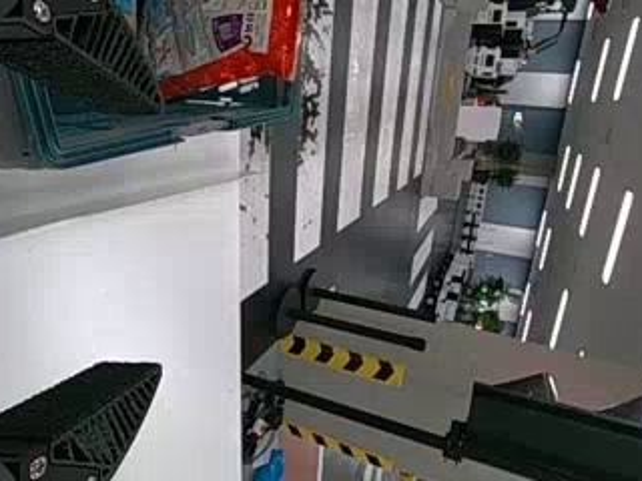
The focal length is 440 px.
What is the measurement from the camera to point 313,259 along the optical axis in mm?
3085

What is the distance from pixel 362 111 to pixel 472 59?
19.087 feet

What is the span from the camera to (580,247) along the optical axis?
769.0 cm

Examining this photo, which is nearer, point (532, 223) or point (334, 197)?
point (334, 197)

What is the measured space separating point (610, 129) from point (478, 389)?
287.81 inches

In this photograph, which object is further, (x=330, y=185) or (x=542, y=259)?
(x=542, y=259)

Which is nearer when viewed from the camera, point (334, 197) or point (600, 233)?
point (334, 197)

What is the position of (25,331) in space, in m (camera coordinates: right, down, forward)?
(-0.273, 0.084, 0.400)

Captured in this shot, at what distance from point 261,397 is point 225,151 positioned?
2280 millimetres

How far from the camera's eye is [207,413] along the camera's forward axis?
71.5 cm

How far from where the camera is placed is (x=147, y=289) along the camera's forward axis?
53.9 centimetres

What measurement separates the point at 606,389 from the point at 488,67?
7168 millimetres

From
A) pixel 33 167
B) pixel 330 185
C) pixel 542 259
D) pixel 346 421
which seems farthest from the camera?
pixel 542 259

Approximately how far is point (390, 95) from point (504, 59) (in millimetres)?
5890

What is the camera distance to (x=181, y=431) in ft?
2.16

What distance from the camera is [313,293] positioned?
3.07 m

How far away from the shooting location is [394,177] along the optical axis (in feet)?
15.92

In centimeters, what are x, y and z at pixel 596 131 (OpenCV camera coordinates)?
(524.8, -208.7, 815.3)

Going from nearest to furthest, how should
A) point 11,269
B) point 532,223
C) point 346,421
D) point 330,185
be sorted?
point 11,269, point 346,421, point 330,185, point 532,223

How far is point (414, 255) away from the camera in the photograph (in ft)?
23.57

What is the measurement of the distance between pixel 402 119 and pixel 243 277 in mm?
3142

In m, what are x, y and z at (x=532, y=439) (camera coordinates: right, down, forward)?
(0.780, 0.737, 1.587)

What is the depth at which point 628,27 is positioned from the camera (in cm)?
725.2
